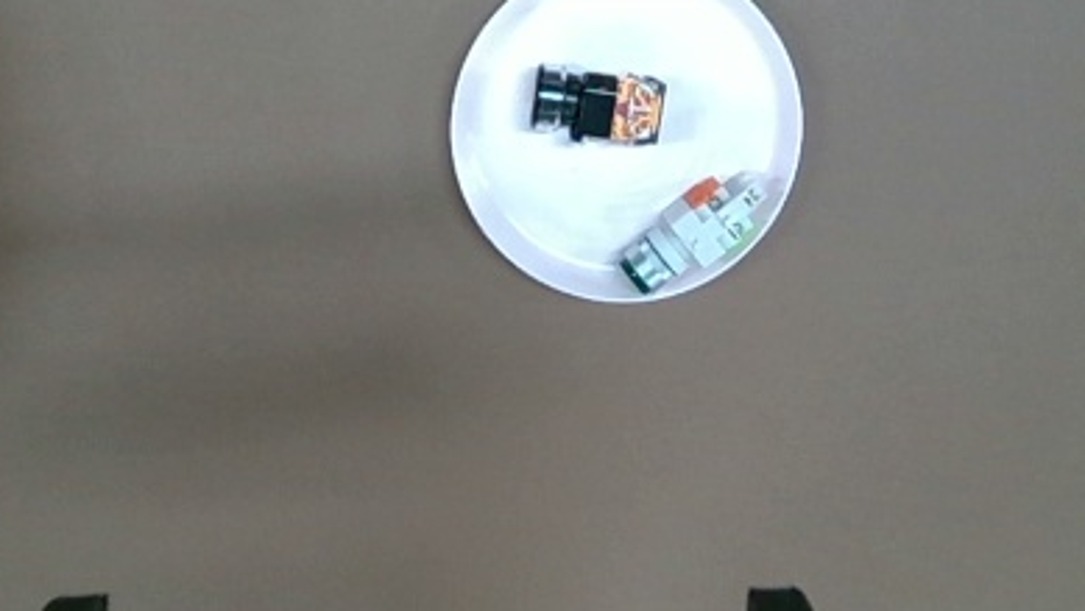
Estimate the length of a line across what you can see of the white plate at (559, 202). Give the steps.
True size ~ 18.5 cm
Edges: (453, 128), (801, 128)
Apparent size = 801 - 453 = 348 px
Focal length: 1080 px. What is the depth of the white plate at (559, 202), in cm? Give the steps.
Depth = focal length * true size / apparent size = 1080 * 18.5 / 348 = 57.4 cm
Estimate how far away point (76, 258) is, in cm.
60.5
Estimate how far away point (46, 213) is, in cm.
60.1
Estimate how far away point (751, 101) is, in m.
0.577
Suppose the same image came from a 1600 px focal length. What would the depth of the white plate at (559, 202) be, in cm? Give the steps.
Depth = focal length * true size / apparent size = 1600 * 18.5 / 348 = 85.1 cm
